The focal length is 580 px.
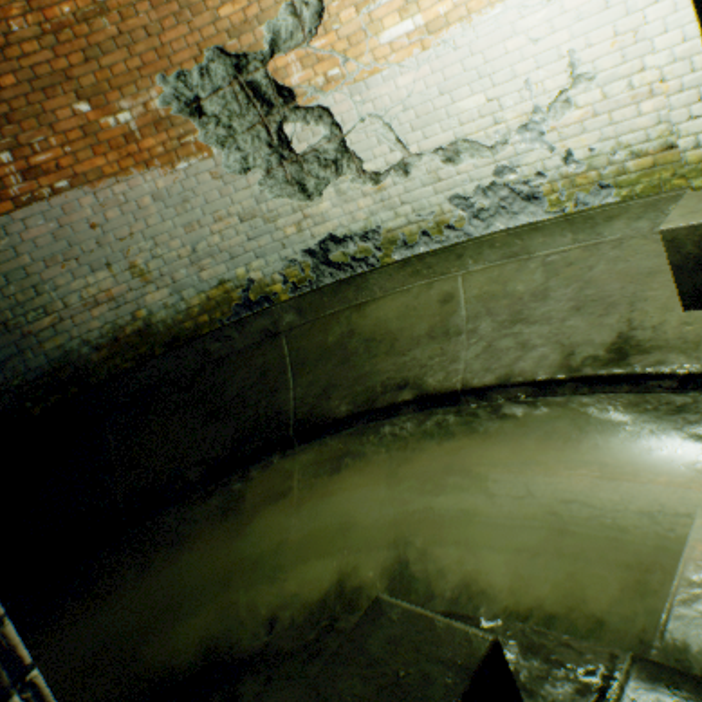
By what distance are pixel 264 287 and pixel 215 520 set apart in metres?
2.33

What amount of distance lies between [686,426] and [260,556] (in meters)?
2.22

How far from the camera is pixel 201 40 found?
4544mm

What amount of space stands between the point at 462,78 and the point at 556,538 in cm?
334

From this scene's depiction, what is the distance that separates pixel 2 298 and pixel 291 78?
10.0 feet

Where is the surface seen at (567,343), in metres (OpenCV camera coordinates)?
(1.37, -0.07, 3.76)

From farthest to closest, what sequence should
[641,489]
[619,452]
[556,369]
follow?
[556,369] → [619,452] → [641,489]

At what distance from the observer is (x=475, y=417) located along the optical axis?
3675 mm

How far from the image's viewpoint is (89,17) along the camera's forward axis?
4.29 meters

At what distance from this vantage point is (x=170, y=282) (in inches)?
206

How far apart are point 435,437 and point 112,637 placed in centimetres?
200

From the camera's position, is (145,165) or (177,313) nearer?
(145,165)

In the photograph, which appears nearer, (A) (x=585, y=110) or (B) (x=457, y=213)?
(A) (x=585, y=110)

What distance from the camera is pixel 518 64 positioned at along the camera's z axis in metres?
4.02

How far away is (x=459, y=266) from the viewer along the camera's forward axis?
4.90m

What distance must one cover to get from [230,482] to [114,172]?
2.85 meters

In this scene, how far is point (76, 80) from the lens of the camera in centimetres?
451

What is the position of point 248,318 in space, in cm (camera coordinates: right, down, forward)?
(-96, -33, 536)

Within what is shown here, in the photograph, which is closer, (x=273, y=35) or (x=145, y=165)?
(x=273, y=35)

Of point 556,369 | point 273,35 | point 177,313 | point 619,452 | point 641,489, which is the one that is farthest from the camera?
point 177,313

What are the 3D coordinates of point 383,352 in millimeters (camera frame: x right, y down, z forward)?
(254, -14, 4695)

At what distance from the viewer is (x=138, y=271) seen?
512cm

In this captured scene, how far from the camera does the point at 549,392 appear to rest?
3.56 metres
